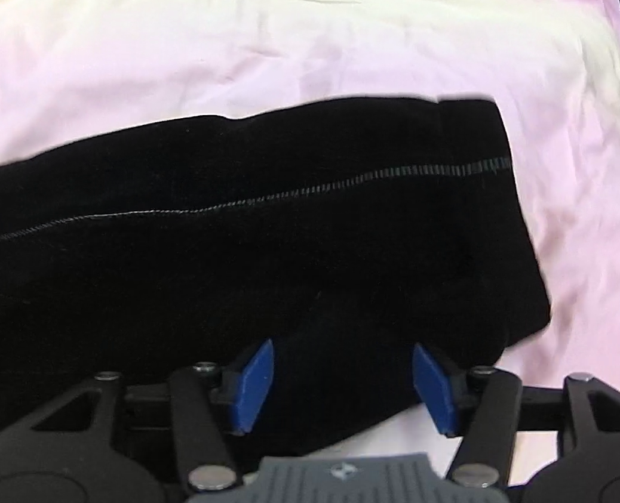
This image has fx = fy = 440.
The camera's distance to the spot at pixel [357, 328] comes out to 19.1 cm.
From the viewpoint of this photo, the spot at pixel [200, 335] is 18.4 cm away.
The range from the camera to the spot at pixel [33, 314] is 17.8 cm.
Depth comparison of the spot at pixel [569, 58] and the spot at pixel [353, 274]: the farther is the spot at pixel [569, 58].
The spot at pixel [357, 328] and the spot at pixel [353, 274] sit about 2.5 cm from each other.
